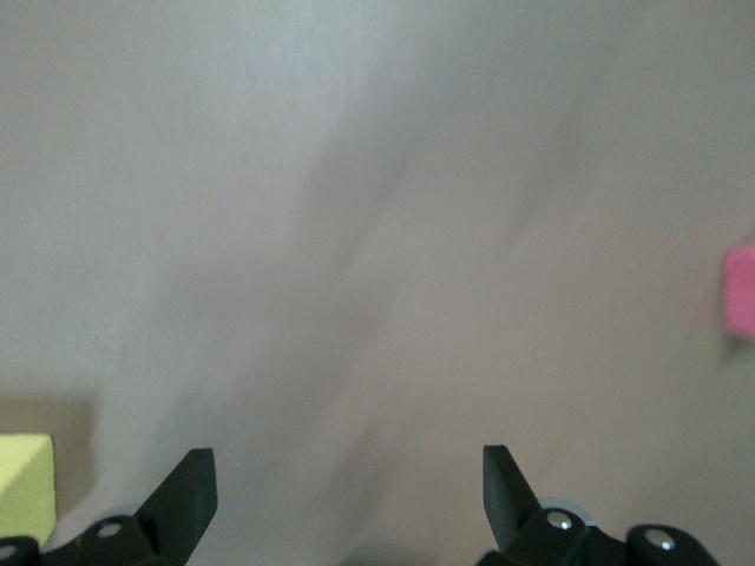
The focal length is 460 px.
What would it take, sideways and vertically, for the arm to point at the yellow block near (27, 471)? left: 16.8 centimetres / down: 4.3 centimetres
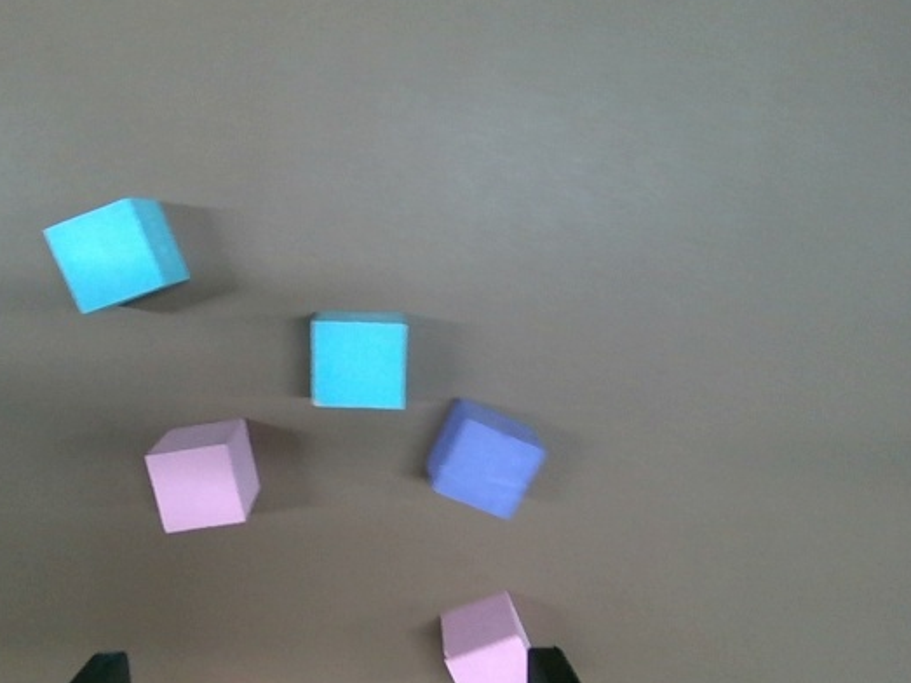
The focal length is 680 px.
What would it take, sideways and vertically, for the arm to point at the light-blue cube near (117, 253)? left: 15.2 centimetres / up: 13.0 centimetres
